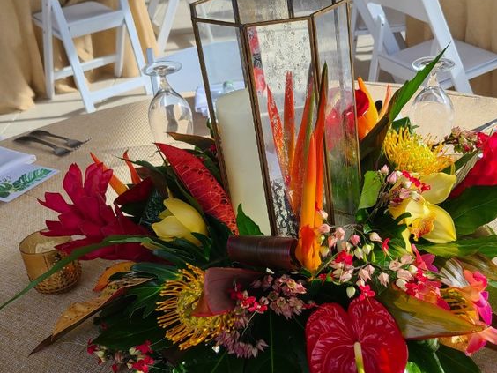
camera-to-white pillar candle at x=242, y=156 distance (cm): 88
